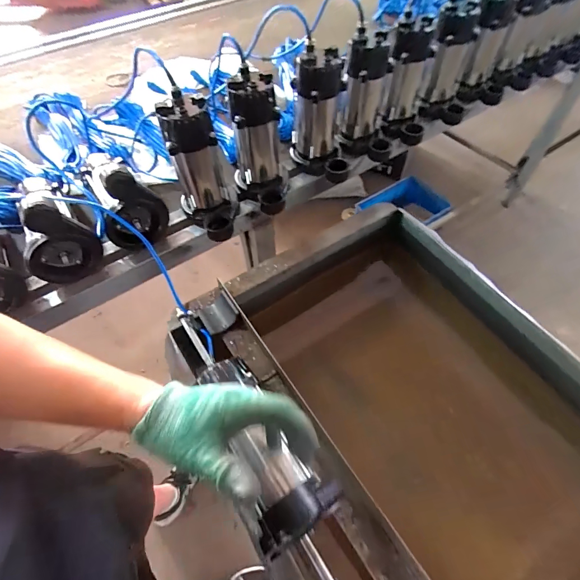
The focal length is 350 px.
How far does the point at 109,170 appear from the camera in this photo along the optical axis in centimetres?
61.8

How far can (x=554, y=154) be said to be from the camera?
6.303 feet

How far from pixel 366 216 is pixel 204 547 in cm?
114.8

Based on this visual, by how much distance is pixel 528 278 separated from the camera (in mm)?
1898

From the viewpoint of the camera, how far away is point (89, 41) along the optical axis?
126.0 cm

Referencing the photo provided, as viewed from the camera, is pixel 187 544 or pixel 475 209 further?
pixel 475 209

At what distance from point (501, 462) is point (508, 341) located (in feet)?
0.83

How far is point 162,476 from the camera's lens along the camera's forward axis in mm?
1120

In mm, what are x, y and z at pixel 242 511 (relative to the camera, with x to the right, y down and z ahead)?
(-67, 309, 485)

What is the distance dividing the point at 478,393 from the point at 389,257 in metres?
0.37

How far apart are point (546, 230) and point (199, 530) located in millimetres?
2127

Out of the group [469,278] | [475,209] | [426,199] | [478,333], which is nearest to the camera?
[469,278]

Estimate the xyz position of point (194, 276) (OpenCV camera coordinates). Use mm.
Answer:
(-457, -63, 1661)

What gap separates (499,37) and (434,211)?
906 millimetres

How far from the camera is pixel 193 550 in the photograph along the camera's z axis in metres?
1.12

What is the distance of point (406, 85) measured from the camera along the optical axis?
858mm

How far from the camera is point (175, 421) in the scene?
29.3 centimetres

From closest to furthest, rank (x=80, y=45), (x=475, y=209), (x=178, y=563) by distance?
(x=178, y=563)
(x=80, y=45)
(x=475, y=209)

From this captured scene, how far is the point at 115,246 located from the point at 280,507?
23.30 inches

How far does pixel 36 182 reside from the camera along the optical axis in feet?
2.37

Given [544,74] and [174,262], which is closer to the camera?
[174,262]

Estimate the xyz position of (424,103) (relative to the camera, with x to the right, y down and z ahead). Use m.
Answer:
(0.363, -0.502, 0.935)

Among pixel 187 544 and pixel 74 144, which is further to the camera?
pixel 187 544
